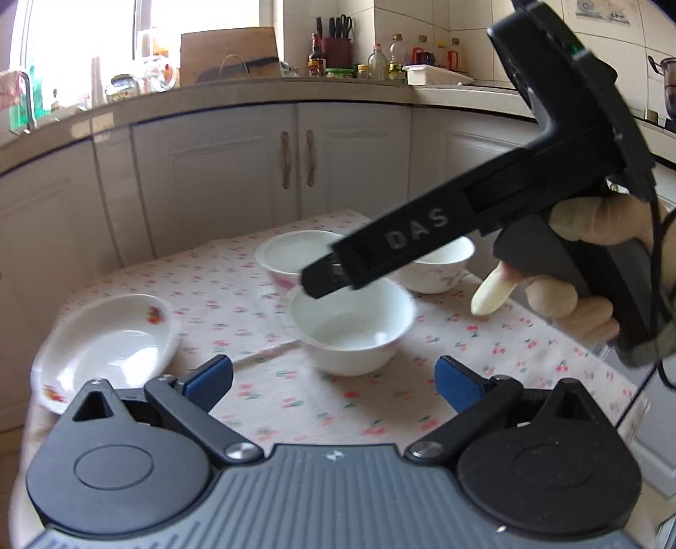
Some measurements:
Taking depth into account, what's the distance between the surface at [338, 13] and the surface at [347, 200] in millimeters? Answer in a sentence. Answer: That's roughly 910 millimeters.
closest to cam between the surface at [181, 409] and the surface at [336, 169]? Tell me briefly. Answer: Closer: the surface at [181, 409]
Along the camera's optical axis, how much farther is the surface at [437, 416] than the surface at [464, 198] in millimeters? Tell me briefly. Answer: 128 millimeters more distance.
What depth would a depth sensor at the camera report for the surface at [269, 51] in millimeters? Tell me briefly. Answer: Depth: 887 millimeters.
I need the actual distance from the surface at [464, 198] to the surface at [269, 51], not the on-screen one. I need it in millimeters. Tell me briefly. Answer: Approximately 1163 millimeters.
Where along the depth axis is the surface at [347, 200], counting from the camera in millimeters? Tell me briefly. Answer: Around 860 millimeters.
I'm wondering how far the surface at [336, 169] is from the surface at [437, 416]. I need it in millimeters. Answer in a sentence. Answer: I'd say 702 millimeters.
